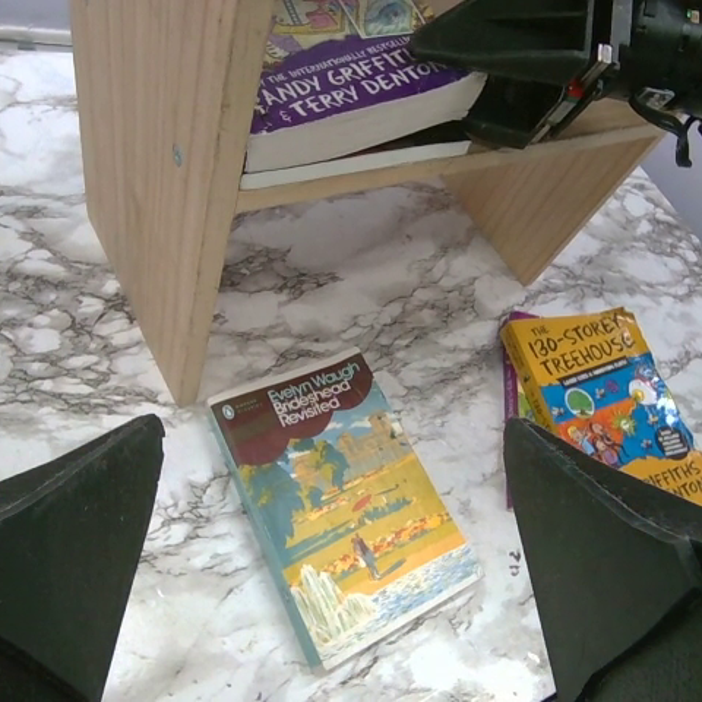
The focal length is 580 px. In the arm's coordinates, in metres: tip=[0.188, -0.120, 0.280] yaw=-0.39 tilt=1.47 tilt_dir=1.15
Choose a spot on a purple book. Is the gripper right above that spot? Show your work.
Purple book: pixel (340, 59)
Where the gripper would land: (219, 614)
Gap right in the image ≈ 0.002 m
Gap up in the image ≈ 0.208 m
Image right, in the arm's axes = (cos(yaw), sin(yaw)) = (cos(-0.39), sin(-0.39)) = (0.925, -0.380)
Image up, in the arm's axes = (-sin(yaw), cos(yaw)) = (0.380, 0.925)
Move = gap right · image right + gap up · image up = 0.002 · (0.925, -0.380) + 0.208 · (0.380, 0.925) = (0.081, 0.192) m
Goal = tip + move = (0.188, -0.120) + (0.081, 0.192) = (0.269, 0.072) m
Length of the move = √(0.081² + 0.192²) = 0.208 m
Lined up (within 0.02 m)? 0.208 ≥ 0.02, so no
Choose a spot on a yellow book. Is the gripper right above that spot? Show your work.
Yellow book: pixel (595, 388)
Where the gripper would land: (219, 614)
Gap right in the image ≈ 0.298 m
Gap up in the image ≈ 0.194 m
Image right, in the arm's axes = (cos(yaw), sin(yaw)) = (cos(-0.39), sin(-0.39)) = (0.925, -0.380)
Image up, in the arm's axes = (-sin(yaw), cos(yaw)) = (0.380, 0.925)
Move = gap right · image right + gap up · image up = 0.298 · (0.925, -0.380) + 0.194 · (0.380, 0.925) = (0.349, 0.066) m
Goal = tip + move = (0.188, -0.120) + (0.349, 0.066) = (0.537, -0.054) m
Length of the move = √(0.349² + 0.066²) = 0.355 m
Lined up (within 0.02 m)? 0.355 ≥ 0.02, so no
